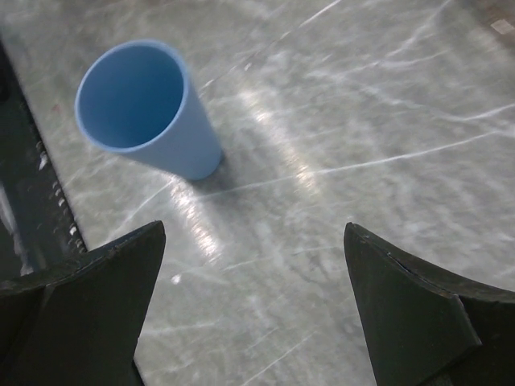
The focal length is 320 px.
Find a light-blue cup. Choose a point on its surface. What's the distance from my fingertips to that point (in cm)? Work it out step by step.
Where the fingertips would meet: at (252, 230), depth ≈ 14.9 cm
Light-blue cup: at (140, 110), depth ≈ 28.3 cm
Ahead = object depth − fingertip depth = 28.3 − 14.9 = 13.4 cm
Right of the fingertips ≈ -10.5 cm
Down from the fingertips ≈ -9.1 cm
Total distance = √(ahead² + right² + down²) = √(13.4² + (-10.5)² + (-9.1)²) = 19.3 cm
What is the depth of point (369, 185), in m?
0.308
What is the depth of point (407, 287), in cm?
8.3
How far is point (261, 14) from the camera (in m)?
0.373
